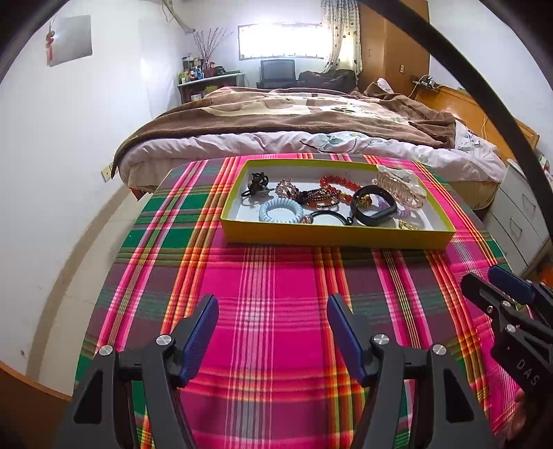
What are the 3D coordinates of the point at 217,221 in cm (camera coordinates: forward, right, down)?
(26.2, -7.2, -2.5)

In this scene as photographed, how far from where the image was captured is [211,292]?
192mm

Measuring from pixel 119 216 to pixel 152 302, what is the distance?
1.35 metres

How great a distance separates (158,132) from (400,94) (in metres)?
1.91

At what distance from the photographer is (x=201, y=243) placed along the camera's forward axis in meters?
0.24

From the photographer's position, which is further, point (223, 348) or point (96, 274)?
point (96, 274)

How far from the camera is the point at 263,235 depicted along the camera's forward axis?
0.719 ft

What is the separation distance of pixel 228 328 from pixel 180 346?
3.96 inches

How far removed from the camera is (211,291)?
192 mm

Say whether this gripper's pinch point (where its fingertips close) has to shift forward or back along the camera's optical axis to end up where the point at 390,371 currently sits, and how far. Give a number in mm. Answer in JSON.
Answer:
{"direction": "back", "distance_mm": 75}

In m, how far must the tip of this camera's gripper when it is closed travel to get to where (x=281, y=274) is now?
0.07

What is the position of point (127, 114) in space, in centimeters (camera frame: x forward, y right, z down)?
(116.4, -117.4, -101.9)

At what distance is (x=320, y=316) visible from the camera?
172 millimetres

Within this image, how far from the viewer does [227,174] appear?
35.1 cm

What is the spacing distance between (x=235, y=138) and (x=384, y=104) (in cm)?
143.0

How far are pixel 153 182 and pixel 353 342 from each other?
31.50 inches

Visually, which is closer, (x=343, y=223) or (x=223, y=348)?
(x=223, y=348)

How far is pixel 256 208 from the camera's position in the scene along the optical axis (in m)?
0.27

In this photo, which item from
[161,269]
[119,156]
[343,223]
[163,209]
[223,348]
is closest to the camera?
[223,348]

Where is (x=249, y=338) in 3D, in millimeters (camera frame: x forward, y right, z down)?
(160, -20, 79)

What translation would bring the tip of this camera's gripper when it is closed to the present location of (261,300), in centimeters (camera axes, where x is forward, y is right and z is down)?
(5.5, -1.1, 1.8)

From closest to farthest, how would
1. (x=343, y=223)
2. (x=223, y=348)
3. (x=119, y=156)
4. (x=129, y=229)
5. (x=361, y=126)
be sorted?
1. (x=223, y=348)
2. (x=343, y=223)
3. (x=119, y=156)
4. (x=361, y=126)
5. (x=129, y=229)

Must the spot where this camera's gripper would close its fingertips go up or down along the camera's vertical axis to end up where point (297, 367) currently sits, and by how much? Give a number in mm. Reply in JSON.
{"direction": "down", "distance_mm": 61}

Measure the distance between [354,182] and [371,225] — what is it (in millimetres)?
110

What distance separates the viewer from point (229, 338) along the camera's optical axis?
16.0 cm

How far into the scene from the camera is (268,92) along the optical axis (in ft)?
5.17
